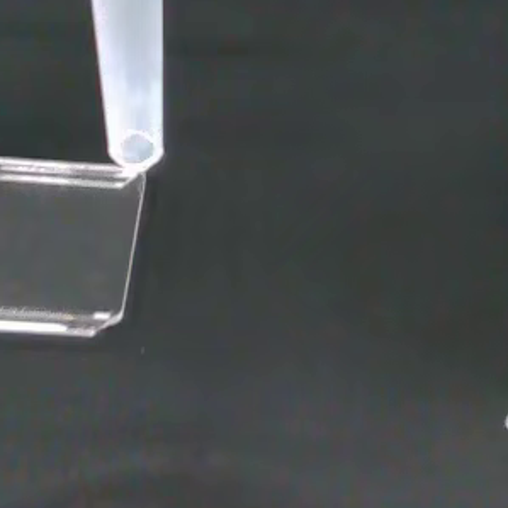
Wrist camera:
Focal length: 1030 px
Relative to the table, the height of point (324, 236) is 0 cm.
